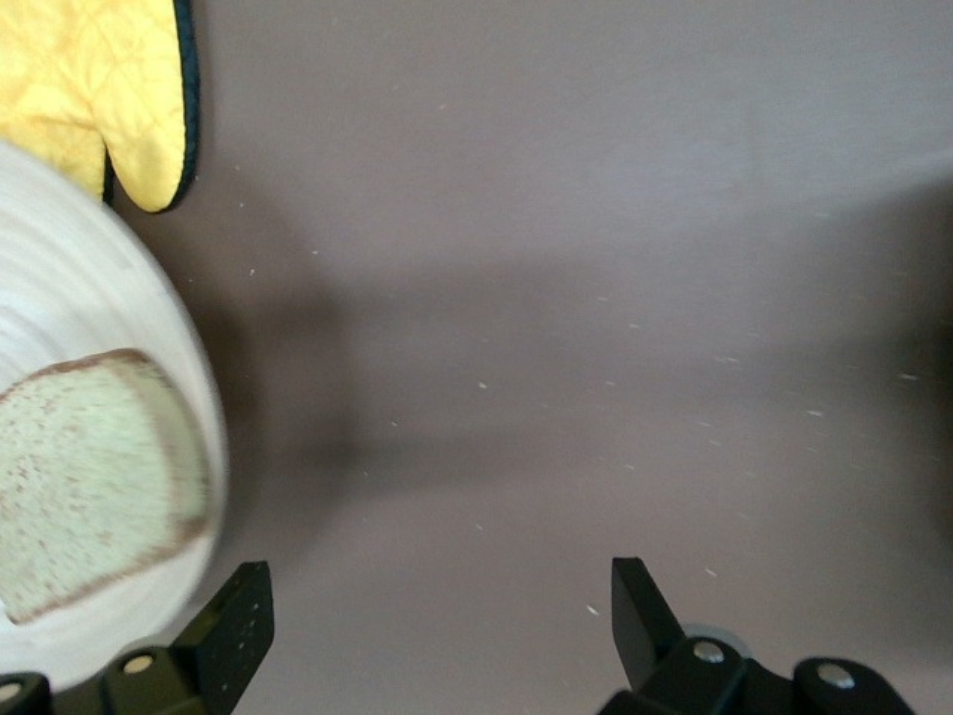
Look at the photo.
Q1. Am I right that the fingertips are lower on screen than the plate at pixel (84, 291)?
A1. Yes.

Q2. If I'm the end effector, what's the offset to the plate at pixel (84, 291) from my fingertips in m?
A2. Left by 0.201 metres, up by 0.080 metres, forward by 0.156 metres.

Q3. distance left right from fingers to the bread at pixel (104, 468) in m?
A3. Left by 0.174 metres.

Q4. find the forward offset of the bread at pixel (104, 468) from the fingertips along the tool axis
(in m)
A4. 0.121 metres.

